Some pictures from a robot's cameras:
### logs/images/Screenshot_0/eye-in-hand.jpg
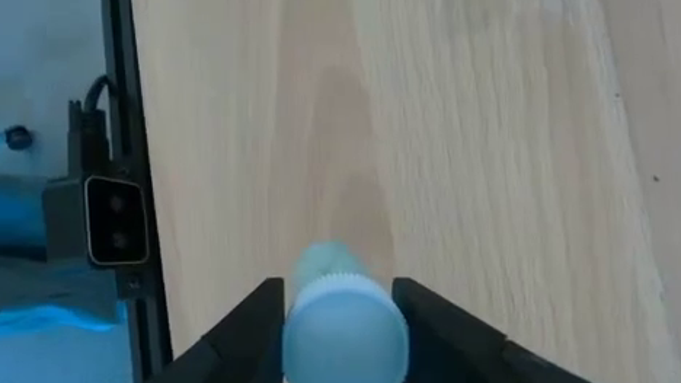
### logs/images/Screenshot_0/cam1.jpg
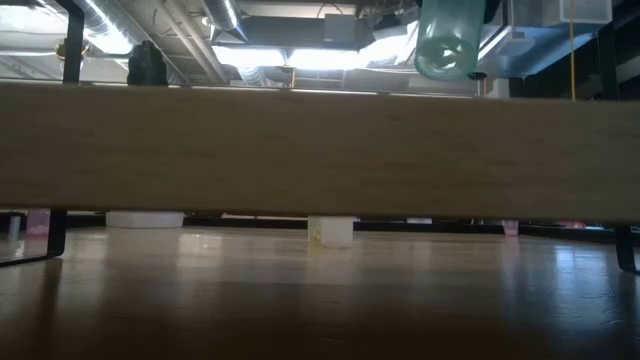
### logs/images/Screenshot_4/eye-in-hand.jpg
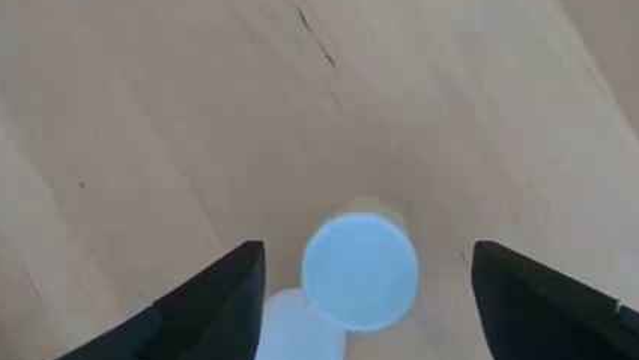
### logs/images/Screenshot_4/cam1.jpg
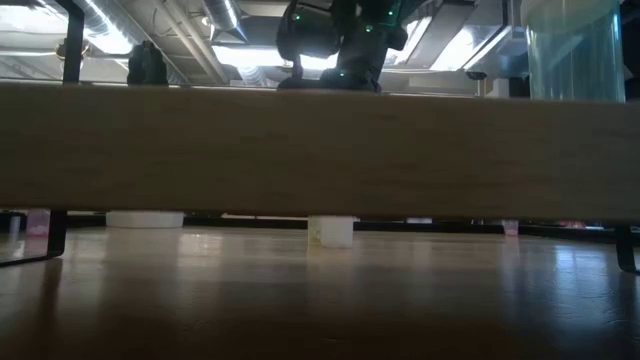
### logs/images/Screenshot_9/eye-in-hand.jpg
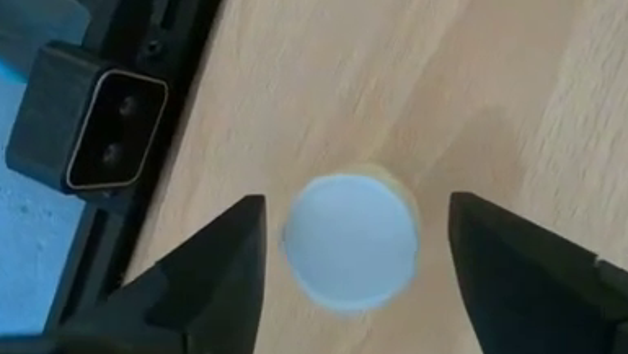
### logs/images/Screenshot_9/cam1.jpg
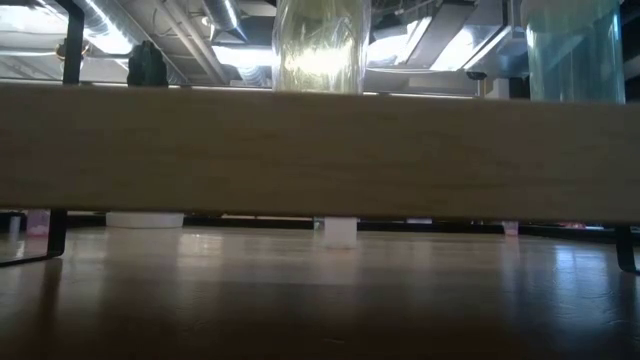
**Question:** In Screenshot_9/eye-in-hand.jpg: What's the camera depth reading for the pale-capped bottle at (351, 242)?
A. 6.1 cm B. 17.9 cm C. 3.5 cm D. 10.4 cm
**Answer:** D.

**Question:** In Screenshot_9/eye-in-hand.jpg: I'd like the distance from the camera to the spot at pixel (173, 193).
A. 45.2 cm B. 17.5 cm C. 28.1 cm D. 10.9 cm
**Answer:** B.

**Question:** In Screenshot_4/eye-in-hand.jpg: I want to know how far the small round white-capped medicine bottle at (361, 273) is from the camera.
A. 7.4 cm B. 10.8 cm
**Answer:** B.

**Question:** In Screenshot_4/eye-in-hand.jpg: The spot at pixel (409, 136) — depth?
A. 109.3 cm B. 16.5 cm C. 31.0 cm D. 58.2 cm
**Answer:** B.

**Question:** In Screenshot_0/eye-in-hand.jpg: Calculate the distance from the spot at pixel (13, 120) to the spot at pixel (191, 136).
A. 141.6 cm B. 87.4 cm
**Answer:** A.

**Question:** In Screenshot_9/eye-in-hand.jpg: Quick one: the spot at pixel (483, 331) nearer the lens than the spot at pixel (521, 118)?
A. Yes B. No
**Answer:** A.

